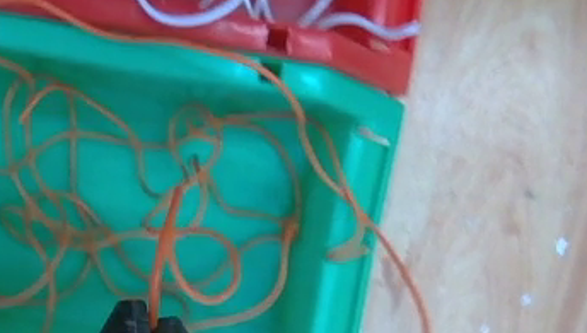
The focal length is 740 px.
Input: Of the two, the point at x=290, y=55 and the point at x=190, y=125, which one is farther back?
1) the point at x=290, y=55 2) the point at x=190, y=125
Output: 2
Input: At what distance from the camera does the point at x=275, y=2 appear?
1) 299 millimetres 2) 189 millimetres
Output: 1
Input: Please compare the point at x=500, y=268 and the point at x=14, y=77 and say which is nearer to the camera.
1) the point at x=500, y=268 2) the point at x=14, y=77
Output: 2
